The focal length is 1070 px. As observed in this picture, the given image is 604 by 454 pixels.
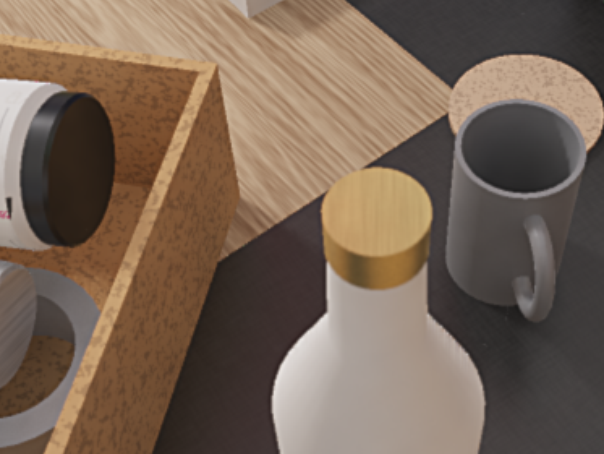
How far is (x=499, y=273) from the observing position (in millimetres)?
594

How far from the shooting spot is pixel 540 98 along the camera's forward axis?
70.5cm

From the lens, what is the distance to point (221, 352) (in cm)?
61.4

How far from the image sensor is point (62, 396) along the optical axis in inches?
21.47

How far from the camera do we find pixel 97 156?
0.55 m

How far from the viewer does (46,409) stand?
1.777ft
